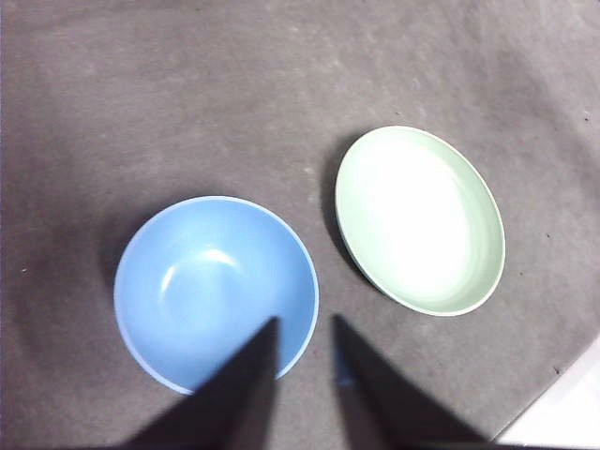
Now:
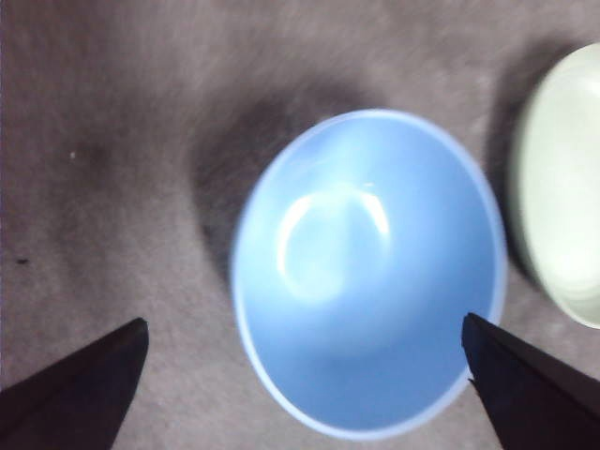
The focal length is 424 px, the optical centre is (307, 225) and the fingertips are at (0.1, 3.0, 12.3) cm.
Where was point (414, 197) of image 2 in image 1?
[256, 248]
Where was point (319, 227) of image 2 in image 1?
[190, 281]
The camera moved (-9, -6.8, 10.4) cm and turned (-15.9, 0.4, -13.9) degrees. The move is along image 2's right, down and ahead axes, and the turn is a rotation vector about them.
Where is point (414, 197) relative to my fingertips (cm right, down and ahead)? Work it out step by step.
Match in image 1: (256, 248)
Lens distortion: small
Without the rotation = (256, 248) rotated by (15.9, -0.4, 13.9) degrees = (262, 116)
Parallax in x = 262 − 414 = -152 px
Pixels from centre = 262 − 307 = -45 px
Depth = (focal length × move right − pixels from centre × move ahead) / parallax = (424 × (-9) − (-45) × 10.4) / (-152) = (-3816 − (-468)) / (-152) = -3348 / (-152) = 22.0 cm
Right of the camera = (x − centre x) × depth / focal length = (414 − 307) × 22.0 / 424 = 5.6 cm
Down from the camera = (y − centre y) × depth / focal length = (197 − 225) × 22.0 / 424 = -1.5 cm
Offset = (right, down, depth) − fingertips = (5.6, -1.5, 22.0) − (0.1, 3.0, 12.3) = (5.5, -4.5, 9.7) cm
If I closed now, would that point be between the fingertips? no
